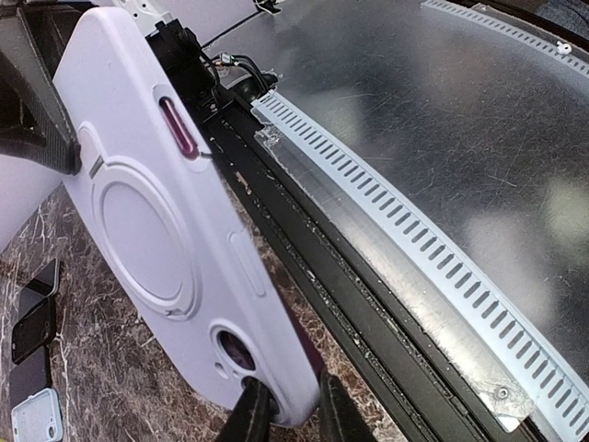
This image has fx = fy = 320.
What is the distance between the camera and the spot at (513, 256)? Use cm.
Roughly 21.3 cm.
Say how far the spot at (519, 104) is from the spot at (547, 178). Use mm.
Roughly 106 mm.
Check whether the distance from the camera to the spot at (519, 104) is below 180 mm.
No.
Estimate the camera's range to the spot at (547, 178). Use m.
Roughly 0.228 m.
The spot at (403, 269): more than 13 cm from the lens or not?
Yes.
